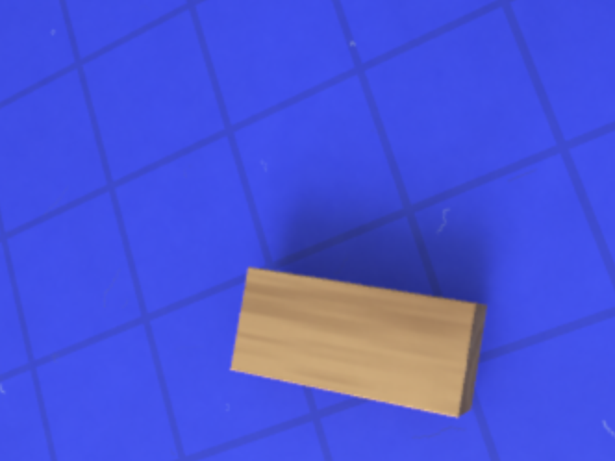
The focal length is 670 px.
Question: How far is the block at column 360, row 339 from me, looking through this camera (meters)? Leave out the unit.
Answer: 0.180

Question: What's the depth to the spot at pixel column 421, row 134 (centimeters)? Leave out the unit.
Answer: 20.0

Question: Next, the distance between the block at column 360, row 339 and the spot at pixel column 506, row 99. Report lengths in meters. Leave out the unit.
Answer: 0.081

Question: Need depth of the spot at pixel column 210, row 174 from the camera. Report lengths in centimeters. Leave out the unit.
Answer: 22.9

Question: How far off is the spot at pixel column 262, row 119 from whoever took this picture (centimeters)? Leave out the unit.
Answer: 22.4

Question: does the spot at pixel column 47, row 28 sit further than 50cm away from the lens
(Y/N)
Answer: N

